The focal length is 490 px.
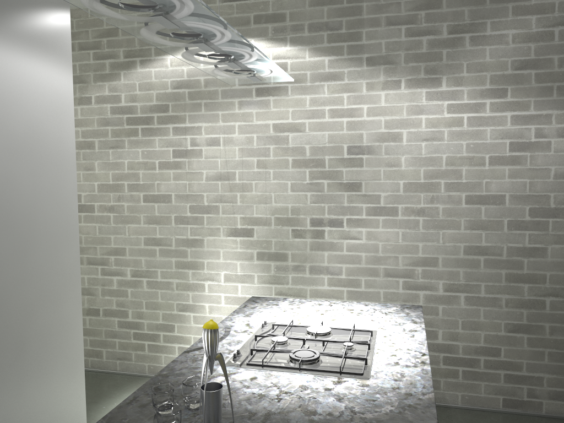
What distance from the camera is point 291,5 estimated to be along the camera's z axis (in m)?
3.51

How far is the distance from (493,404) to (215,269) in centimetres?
222

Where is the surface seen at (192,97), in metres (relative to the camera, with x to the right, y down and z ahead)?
(-0.69, -0.88, 3.74)

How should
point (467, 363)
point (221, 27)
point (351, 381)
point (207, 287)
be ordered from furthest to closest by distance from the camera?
point (207, 287) → point (467, 363) → point (351, 381) → point (221, 27)

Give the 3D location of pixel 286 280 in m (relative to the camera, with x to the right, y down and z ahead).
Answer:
(0.03, 0.52, 3.67)

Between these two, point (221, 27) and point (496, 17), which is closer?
point (221, 27)

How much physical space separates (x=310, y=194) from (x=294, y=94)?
735 mm

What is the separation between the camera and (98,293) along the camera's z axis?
4074 millimetres

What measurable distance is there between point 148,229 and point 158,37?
106 inches

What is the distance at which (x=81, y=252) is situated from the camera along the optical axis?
161 inches

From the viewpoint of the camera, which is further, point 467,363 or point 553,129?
point 467,363

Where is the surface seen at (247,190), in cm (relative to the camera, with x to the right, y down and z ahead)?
(-26, -16, 369)

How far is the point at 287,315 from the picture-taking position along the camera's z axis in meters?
2.30

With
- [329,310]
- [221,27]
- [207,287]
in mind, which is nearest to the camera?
[221,27]

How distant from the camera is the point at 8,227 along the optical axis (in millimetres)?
2300

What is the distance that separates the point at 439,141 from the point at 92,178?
107 inches

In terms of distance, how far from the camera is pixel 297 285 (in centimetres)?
366

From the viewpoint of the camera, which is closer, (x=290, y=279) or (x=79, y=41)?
(x=290, y=279)

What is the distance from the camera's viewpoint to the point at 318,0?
3.46m

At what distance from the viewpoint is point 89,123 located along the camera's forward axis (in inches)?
156

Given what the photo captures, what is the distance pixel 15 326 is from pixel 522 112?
322cm

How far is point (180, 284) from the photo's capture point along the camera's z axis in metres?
3.89

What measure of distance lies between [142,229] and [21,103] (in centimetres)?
171
